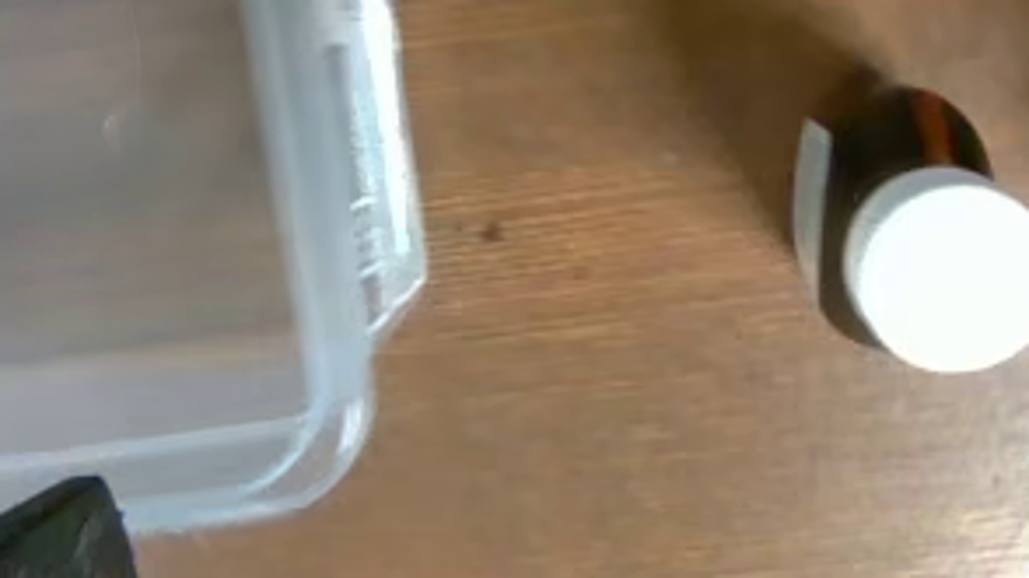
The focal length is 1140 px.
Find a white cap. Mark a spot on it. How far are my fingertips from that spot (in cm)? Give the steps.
Where the fingertips would meet: pixel (673, 543), depth ≈ 9.5 cm
White cap: pixel (946, 253), depth ≈ 17.1 cm
Ahead = object depth - fingertip depth = 17.1 - 9.5 = 7.6 cm
Right of the fingertips ≈ 4.1 cm
Down from the fingertips ≈ -1.5 cm
Total distance = √(ahead² + right² + down²) = √(7.6² + 4.1² + (-1.5)²) = 8.8 cm
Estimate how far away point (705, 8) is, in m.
0.278
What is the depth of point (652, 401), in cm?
28.6
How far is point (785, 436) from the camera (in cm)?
28.6
